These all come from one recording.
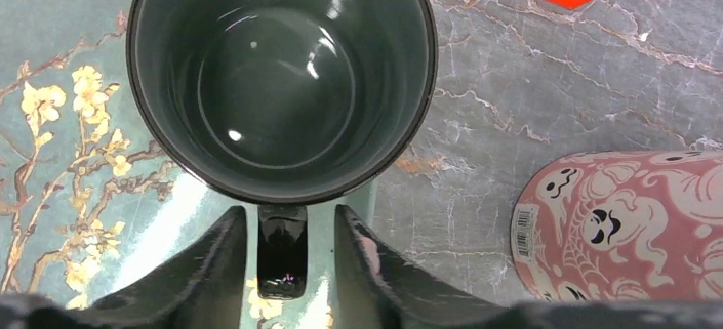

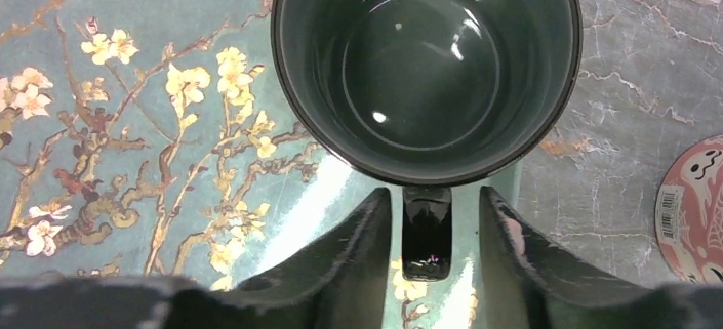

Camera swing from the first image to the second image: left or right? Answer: left
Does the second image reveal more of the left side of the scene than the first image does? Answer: yes
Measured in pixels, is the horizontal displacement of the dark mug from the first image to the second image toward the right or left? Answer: right
